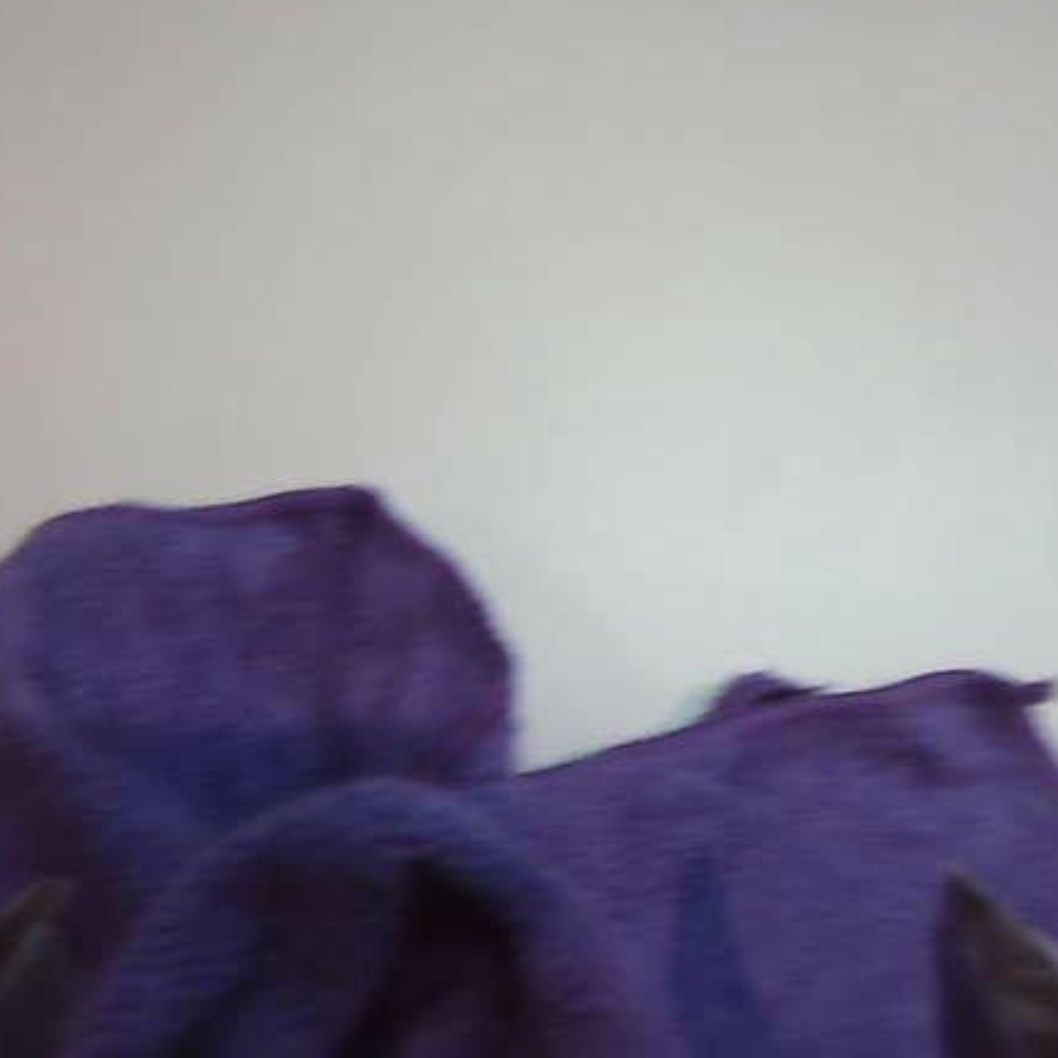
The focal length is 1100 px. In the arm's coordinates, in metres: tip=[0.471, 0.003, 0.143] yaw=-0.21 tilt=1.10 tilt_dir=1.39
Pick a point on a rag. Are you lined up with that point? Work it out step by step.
Rag: at (612, 840)
Where the gripper would land if lowered straight down: (544, 998)
Gap right in the image ≈ 0.006 m
Gap up in the image ≈ 0.026 m
Image right, in the arm's axes = (cos(yaw), sin(yaw)) = (cos(-0.21), sin(-0.21)) = (0.978, -0.208)
Image up, in the arm's axes = (-sin(yaw), cos(yaw)) = (0.208, 0.978)
Move = gap right · image right + gap up · image up = 0.006 · (0.978, -0.208) + 0.026 · (0.208, 0.978) = (0.011, 0.024) m
Target = tip + move = (0.471, 0.003) + (0.011, 0.024) = (0.482, 0.027) m
Distance to move = √(0.011² + 0.024²) = 0.026 m
Lined up (within 0.02 m)? 0.026 ≥ 0.02, so no
